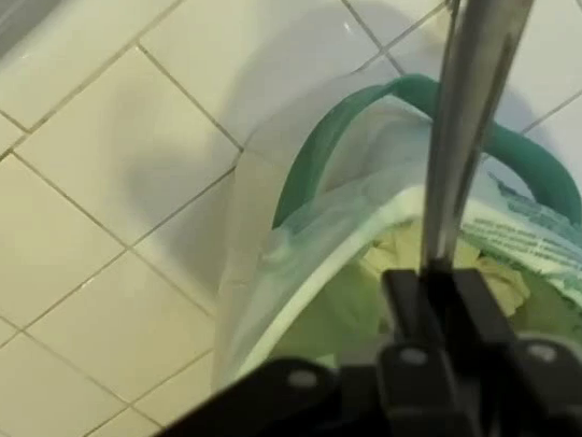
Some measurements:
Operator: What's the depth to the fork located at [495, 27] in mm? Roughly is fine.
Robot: about 134 millimeters
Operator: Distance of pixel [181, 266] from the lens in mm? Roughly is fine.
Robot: about 575 millimeters
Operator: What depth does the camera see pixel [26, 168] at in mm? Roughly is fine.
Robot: about 518 millimeters
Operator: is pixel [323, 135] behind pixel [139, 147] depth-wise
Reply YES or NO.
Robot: NO
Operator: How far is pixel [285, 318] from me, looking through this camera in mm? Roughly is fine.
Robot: about 317 millimeters
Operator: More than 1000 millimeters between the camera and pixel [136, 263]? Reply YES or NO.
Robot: NO
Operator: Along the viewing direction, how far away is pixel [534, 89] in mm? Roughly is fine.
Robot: about 524 millimeters
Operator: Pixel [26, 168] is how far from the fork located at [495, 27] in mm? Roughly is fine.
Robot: about 437 millimeters
